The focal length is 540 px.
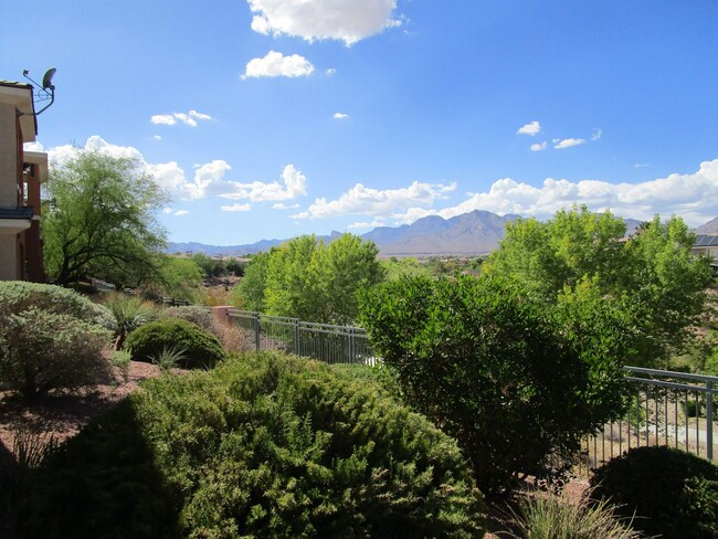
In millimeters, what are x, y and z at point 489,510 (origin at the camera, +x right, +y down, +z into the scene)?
(1275, 2351, 5219)

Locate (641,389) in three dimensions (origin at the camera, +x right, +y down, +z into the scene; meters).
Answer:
(3.58, 1.52, 6.80)

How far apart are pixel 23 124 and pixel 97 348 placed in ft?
41.1

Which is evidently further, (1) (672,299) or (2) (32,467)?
(1) (672,299)

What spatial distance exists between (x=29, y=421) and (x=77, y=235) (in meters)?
20.4

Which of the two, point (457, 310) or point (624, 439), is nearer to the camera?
point (457, 310)

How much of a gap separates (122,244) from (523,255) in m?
19.5

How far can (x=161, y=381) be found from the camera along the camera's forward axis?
4.24 meters

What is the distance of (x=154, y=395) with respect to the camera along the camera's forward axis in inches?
155

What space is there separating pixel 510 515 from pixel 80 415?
5.07 meters

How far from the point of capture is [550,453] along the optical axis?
5227 millimetres

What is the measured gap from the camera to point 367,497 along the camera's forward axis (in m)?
3.33

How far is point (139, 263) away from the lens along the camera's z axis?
24875 mm

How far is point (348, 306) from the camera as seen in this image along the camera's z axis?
29.1 metres

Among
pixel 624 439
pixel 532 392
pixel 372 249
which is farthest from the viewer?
pixel 372 249

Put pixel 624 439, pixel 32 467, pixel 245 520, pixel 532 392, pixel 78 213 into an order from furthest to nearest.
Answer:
pixel 78 213
pixel 624 439
pixel 532 392
pixel 32 467
pixel 245 520

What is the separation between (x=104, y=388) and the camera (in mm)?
7770

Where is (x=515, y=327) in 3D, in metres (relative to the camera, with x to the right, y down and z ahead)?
(1.51, 0.56, 5.18)

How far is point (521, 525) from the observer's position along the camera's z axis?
3.93m

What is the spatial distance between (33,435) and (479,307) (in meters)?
4.60

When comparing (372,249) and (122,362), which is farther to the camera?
(372,249)

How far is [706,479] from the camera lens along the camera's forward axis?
4.49 m

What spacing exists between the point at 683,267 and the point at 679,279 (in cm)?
63
